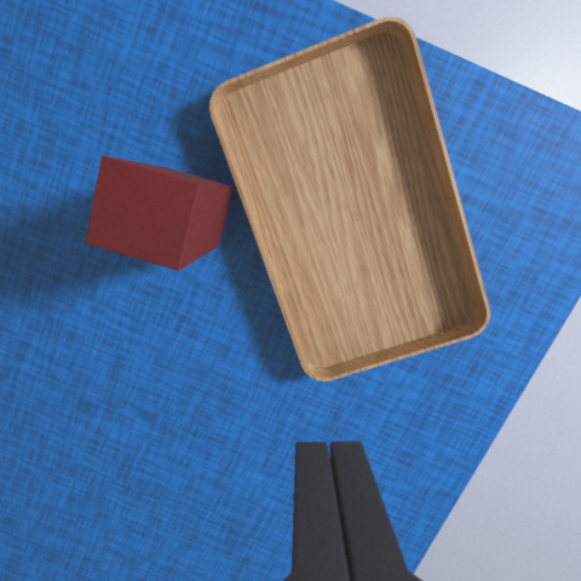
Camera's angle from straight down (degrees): 12
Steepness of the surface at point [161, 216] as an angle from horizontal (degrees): 0
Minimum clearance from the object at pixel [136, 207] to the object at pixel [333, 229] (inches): 0.2
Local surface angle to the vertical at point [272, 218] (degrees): 90
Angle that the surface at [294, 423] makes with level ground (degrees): 0
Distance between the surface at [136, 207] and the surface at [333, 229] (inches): 6.9
